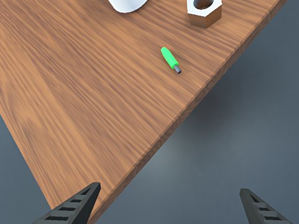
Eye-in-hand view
What is the distance between the camera and the plug at (x=171, y=59)? Answer in centimeters. Answer in JSON. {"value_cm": 20.4}
Estimate the distance from the camera to the nut at (x=202, y=1). Answer in centimeters. Answer in JSON. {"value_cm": 20.7}
how far apart the plug at (x=171, y=59) and the nut at (x=202, y=1)
Answer in centimeters. Answer in JSON. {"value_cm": 8.6}
Measure how far the spot at pixel (x=233, y=147) and the spot at pixel (x=227, y=141) are from each other. Answer in centimeters. Answer in JSON. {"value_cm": 4.7}
For the spot at pixel (x=281, y=141) and the spot at pixel (x=123, y=103), whose distance to the camera is larger? Answer in JSON. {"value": "spot at pixel (x=281, y=141)"}
Now determine: the spot at pixel (x=37, y=163) or the spot at pixel (x=233, y=147), which is farther from the camera? Answer in JSON. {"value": "spot at pixel (x=233, y=147)"}
How far off is the spot at pixel (x=263, y=53) from whoever took this picture? Answer in centimeters. Answer in JSON. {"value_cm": 93.3}
Distance of the spot at pixel (x=37, y=163) relative to the spot at pixel (x=281, y=141)? Answer in centimeters. Answer in JSON. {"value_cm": 98.8}
